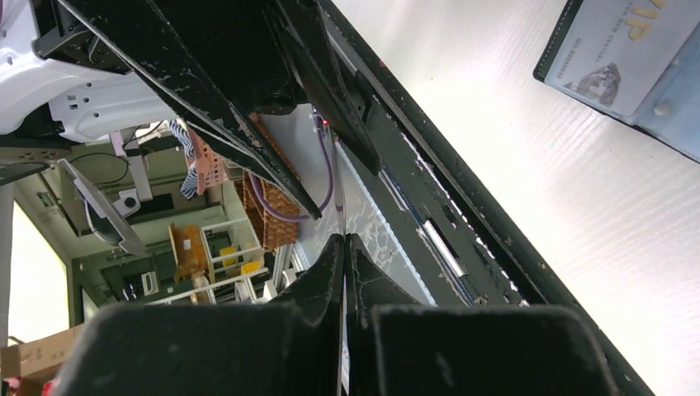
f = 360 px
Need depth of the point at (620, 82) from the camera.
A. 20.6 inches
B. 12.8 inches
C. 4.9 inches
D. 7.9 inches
D.
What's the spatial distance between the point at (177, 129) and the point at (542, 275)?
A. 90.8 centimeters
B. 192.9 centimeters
A.
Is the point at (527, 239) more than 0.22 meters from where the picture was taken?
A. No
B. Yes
B.
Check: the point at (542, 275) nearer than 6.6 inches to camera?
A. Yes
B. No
B.
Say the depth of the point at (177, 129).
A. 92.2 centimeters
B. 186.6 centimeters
A.
